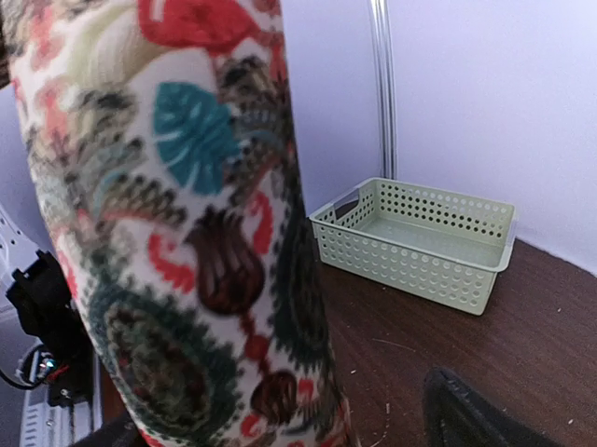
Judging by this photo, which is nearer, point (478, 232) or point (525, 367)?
point (525, 367)

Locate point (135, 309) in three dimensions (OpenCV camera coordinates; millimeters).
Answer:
(-28, 15, 48)

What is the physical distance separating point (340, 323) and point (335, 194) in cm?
42.8

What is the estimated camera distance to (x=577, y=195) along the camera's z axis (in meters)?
0.397

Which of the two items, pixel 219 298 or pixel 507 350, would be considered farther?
pixel 507 350

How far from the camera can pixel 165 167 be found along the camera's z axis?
46 millimetres

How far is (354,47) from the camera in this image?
66.5 centimetres

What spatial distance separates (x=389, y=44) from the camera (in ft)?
2.214

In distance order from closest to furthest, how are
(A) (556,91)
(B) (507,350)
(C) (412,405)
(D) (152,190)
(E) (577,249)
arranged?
(D) (152,190)
(C) (412,405)
(B) (507,350)
(A) (556,91)
(E) (577,249)

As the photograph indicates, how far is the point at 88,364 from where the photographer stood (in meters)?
0.340

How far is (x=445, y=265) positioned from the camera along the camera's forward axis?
357mm

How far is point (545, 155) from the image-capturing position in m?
0.439

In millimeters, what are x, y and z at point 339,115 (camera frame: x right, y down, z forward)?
(84, -245, 706)

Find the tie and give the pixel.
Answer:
(187, 233)

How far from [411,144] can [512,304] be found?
1.565ft

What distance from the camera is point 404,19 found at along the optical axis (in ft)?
1.993

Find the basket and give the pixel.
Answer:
[420, 242]

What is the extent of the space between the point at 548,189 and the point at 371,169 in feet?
1.488

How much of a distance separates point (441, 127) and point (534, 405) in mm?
572
